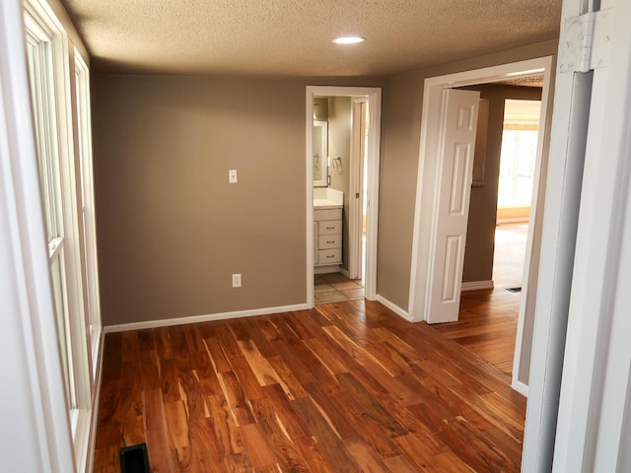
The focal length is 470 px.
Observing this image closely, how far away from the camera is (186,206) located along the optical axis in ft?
13.2

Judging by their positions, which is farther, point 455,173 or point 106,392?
point 455,173

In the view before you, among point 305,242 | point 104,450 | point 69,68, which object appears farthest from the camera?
point 305,242

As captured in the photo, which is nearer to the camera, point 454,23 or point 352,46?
point 454,23

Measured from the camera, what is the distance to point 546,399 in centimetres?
95

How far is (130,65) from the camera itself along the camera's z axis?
3283mm

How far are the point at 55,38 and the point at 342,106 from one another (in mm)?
3895

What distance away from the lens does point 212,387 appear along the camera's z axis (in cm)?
309

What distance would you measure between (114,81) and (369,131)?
2.23 meters

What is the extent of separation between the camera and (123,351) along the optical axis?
363 cm

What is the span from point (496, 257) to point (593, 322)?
249 inches

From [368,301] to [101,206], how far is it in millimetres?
2599

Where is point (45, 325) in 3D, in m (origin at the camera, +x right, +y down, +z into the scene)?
(-0.38, 0.13, 0.67)

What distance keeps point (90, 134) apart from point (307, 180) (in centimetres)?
183

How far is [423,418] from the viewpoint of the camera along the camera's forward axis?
275 cm

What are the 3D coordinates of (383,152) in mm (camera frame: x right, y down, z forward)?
(634, -792, 4453)

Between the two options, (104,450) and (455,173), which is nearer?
(104,450)

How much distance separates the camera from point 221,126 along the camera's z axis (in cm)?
402

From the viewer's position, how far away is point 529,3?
190 cm

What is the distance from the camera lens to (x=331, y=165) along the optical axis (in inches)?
231

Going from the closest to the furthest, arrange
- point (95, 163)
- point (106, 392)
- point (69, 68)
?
point (69, 68) < point (106, 392) < point (95, 163)

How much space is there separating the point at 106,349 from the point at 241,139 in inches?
79.0

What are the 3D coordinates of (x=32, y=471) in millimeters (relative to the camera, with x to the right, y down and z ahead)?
(-402, 333, 672)
